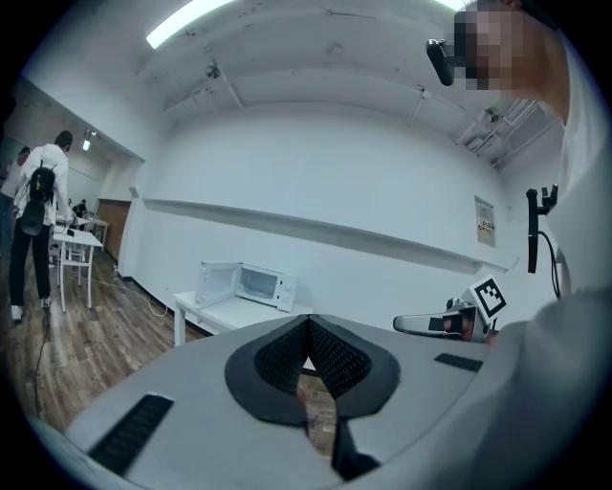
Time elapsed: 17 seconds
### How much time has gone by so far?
17 seconds

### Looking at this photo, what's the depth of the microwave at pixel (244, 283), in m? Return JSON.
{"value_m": 1.110}

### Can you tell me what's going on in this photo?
A wide, fisheye view from a gripper shows a person close by on the right, a white appliance with its door open against the wall, and other people over on the left.

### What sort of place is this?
An indoor room with white walls

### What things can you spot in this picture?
I can see a microwave, white tables, a few people, a backpack, ceiling lights, a black-and-white square marker and part of a gripper.

